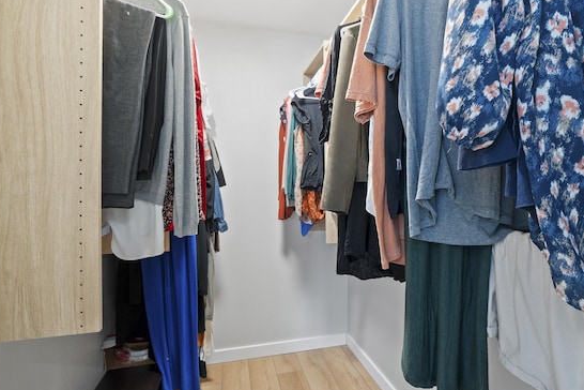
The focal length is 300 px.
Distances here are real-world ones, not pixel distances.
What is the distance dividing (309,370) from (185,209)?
5.39 feet

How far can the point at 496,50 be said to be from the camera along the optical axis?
0.51 m

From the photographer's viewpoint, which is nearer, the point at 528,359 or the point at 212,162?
the point at 528,359

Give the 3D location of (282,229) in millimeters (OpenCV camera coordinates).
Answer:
(-62, 263, 2285)

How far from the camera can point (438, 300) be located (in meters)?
0.76

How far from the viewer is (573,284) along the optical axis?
0.46 meters

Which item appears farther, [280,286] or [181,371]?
[280,286]

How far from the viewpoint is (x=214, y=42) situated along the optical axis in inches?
83.7

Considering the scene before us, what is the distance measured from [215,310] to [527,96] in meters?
2.21

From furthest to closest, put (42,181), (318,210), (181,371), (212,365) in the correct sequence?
(212,365)
(318,210)
(181,371)
(42,181)

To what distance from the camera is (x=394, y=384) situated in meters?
1.70

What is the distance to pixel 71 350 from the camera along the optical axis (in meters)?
1.32

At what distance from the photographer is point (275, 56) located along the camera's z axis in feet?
7.28

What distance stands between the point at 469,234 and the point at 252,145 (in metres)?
1.73

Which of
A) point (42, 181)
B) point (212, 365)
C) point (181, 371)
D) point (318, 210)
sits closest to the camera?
point (42, 181)

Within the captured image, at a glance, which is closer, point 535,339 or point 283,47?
point 535,339

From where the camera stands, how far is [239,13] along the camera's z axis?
2010 mm

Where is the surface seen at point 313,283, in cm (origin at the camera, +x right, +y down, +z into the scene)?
(18, 69, 235)

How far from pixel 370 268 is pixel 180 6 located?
104 cm

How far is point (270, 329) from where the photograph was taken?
7.45 feet

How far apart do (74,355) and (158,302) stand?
0.39m

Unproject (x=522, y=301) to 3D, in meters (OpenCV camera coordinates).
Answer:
(0.55, 0.25, 0.69)

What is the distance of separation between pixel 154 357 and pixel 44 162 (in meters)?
1.27
